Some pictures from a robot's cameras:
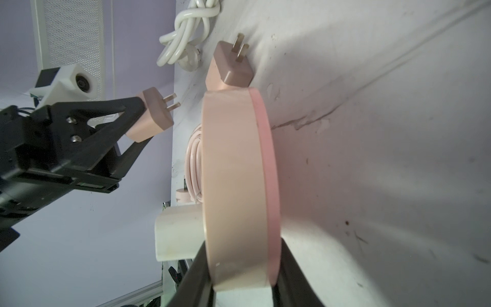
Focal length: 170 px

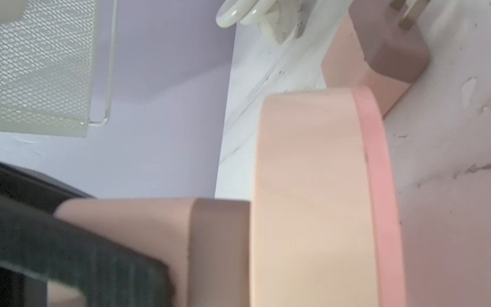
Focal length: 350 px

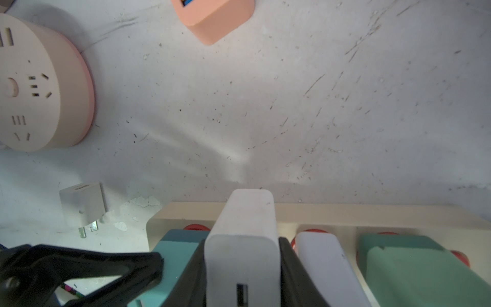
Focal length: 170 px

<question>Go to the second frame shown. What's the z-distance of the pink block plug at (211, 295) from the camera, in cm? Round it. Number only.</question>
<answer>8</answer>
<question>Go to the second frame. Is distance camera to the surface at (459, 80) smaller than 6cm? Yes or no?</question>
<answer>no</answer>
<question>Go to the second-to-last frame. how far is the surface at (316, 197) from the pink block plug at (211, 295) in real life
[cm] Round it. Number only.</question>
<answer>3</answer>
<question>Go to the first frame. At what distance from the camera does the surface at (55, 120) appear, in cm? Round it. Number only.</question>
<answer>16</answer>
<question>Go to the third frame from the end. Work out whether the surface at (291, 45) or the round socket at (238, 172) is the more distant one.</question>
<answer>surface at (291, 45)</answer>
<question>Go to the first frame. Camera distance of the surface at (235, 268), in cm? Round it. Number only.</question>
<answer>7</answer>
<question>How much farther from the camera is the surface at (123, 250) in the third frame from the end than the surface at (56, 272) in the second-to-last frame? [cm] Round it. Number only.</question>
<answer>45</answer>
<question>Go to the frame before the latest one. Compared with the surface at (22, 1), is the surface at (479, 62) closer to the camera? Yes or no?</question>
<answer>yes</answer>
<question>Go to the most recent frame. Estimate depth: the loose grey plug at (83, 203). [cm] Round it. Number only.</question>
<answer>17</answer>
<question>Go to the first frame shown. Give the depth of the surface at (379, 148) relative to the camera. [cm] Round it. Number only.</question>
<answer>8</answer>
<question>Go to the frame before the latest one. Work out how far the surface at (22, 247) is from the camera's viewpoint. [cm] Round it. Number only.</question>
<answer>9</answer>
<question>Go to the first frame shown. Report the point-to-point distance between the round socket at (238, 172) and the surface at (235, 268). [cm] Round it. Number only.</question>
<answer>4</answer>
